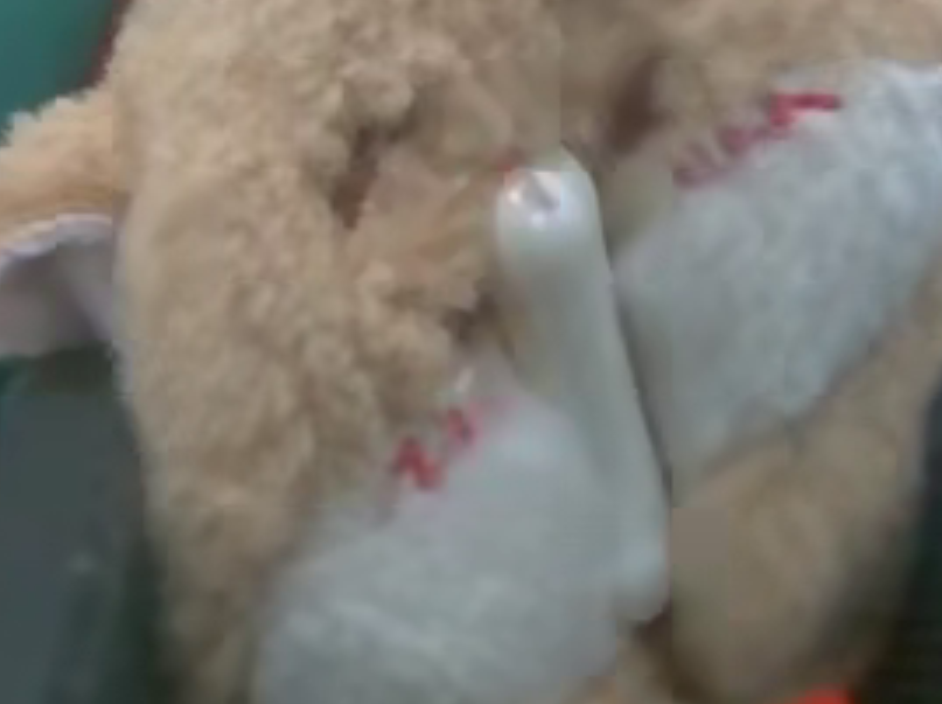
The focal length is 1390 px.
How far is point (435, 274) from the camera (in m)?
0.072
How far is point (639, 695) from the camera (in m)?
0.075
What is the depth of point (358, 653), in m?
0.070
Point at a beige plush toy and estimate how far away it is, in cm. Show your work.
Location: (513, 201)
Edge pixels: (120, 37), (899, 574)
Size in pixels = √((899 − 120)² + (574 − 37)²) = 946 px
Actual size ≈ 5.4 cm
Distance from the camera = focal length × actual size ÷ size in pixels = 1390 × 5.4 ÷ 946 = 7.9 cm
